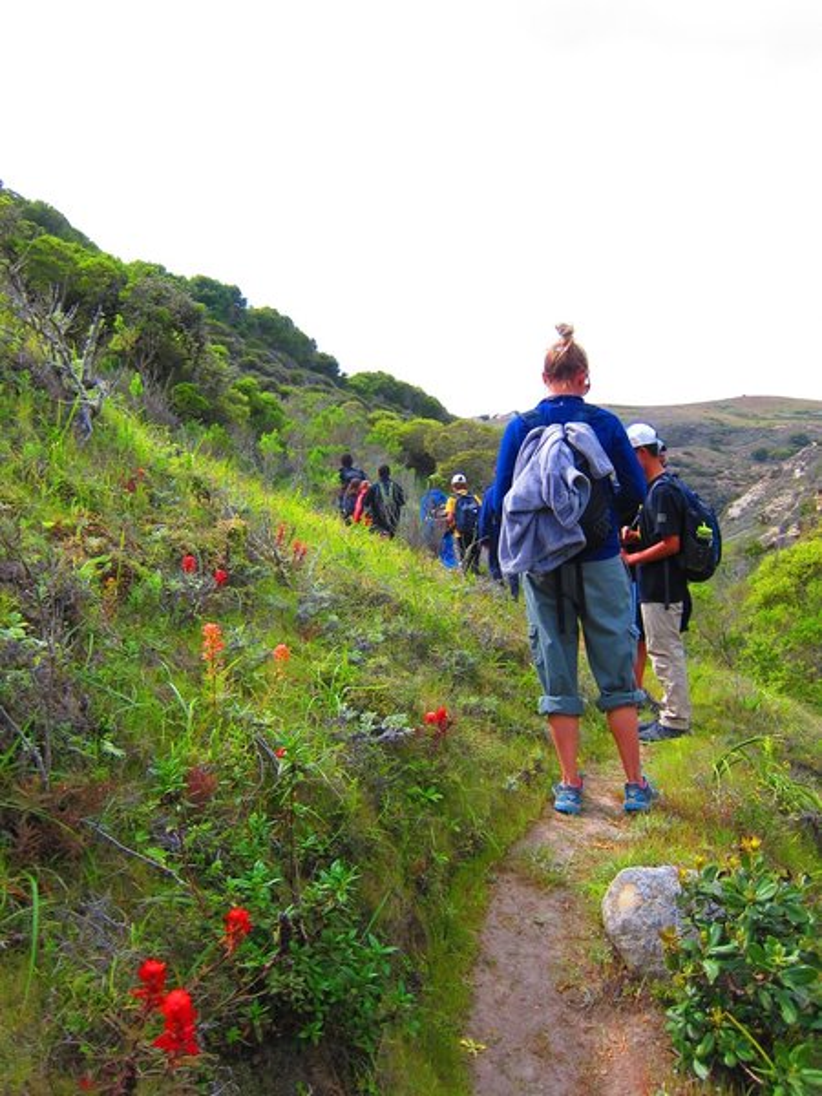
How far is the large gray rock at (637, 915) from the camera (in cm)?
256.1
